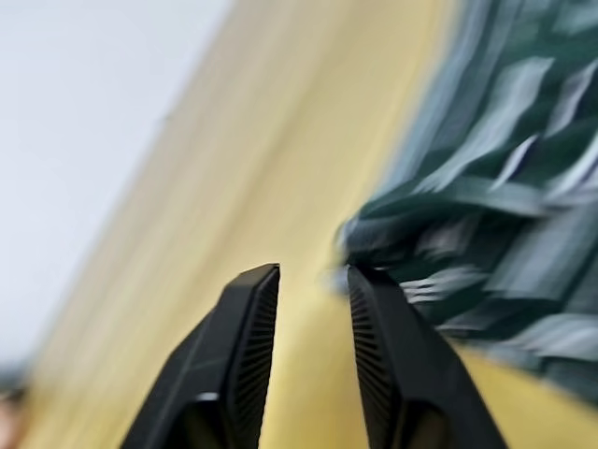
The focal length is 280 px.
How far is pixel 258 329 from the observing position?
0.068 metres

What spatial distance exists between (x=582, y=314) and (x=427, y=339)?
7.5 cm

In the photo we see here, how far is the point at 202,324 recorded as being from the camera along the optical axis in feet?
0.210

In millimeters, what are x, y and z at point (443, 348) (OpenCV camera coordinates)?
(29, 22, 59)

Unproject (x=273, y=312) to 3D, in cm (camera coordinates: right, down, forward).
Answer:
(-0.9, 2.1, 8.3)

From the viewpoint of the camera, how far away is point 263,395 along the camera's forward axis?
0.071 meters

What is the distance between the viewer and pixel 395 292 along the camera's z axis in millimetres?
70

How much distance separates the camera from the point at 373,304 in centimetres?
6.7

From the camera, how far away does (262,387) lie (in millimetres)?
70

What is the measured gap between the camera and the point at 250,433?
63 mm

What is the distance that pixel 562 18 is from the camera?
5.45 inches

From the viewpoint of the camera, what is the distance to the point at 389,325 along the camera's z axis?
0.061 meters

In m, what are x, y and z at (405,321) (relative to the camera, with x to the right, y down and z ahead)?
(0.022, 0.017, 0.062)
